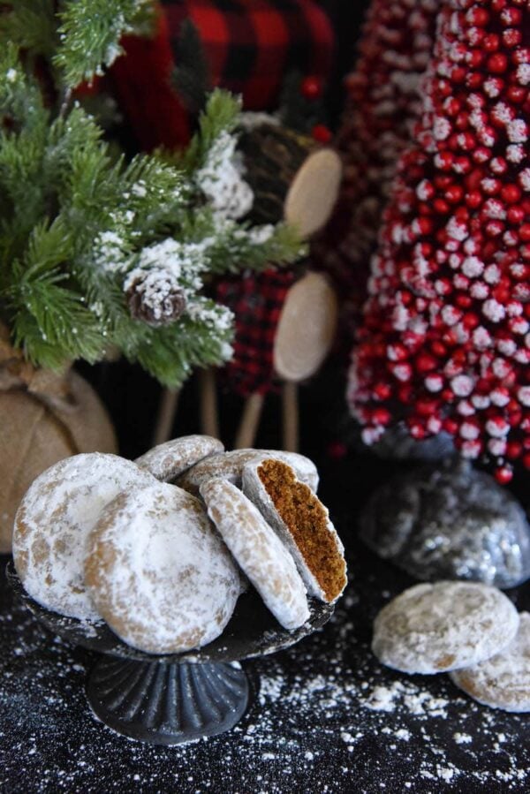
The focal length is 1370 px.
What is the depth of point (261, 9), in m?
0.735
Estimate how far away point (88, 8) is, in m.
0.574
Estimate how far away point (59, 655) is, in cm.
60.1
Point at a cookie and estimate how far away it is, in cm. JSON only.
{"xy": [161, 571], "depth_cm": 51.5}
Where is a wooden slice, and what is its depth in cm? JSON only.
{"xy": [305, 328], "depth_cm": 69.2}
